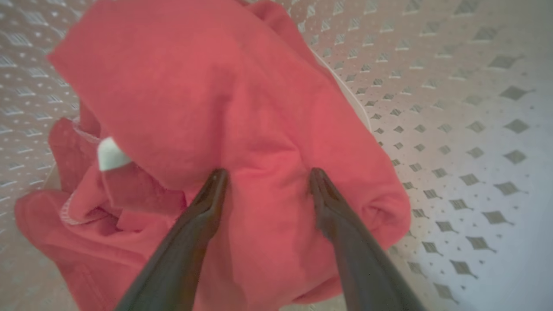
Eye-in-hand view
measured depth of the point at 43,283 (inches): 5.7
